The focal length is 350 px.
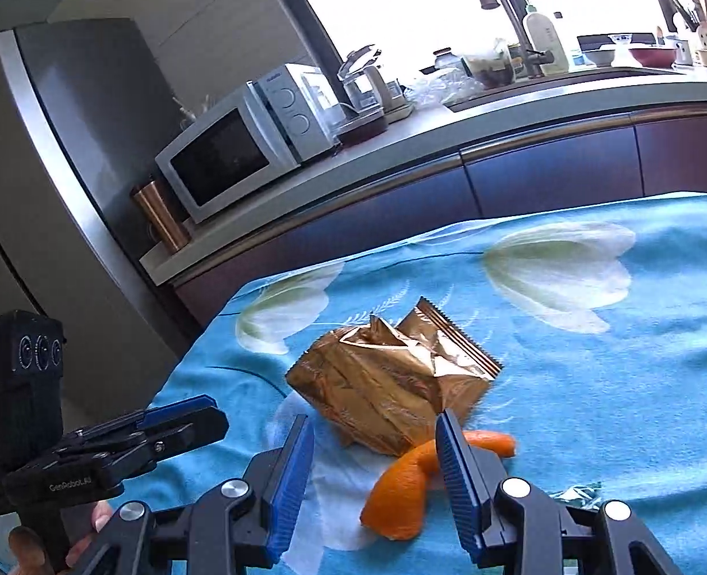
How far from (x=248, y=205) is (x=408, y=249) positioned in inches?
19.29

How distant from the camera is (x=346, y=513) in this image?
0.167m

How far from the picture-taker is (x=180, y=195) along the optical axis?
89.1 centimetres

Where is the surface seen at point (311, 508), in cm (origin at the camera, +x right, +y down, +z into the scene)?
(-2.7, 12.9, 17.9)

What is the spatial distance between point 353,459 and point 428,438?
0.050 metres

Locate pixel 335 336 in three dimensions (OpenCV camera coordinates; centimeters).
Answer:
(-1.1, 3.1, 22.0)

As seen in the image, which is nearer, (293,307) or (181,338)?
(293,307)

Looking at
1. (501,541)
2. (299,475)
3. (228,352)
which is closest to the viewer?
(501,541)

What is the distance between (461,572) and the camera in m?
0.113

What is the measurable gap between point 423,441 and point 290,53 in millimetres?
1196

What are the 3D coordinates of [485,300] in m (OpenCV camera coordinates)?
(0.102, 0.008, 0.260)

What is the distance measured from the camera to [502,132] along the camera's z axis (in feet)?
1.700

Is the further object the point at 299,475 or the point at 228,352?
the point at 228,352

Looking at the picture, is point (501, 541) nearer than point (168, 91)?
Yes

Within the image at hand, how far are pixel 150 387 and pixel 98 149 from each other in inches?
28.25

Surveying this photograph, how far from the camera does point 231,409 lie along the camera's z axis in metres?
0.299

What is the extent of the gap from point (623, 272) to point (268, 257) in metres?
0.639

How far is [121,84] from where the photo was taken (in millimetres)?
814

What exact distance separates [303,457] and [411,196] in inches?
22.05

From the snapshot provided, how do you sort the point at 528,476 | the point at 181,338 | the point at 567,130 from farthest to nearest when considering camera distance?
1. the point at 181,338
2. the point at 567,130
3. the point at 528,476

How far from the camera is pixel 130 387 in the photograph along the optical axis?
950mm

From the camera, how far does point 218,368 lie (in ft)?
1.224

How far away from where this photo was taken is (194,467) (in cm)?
25.0
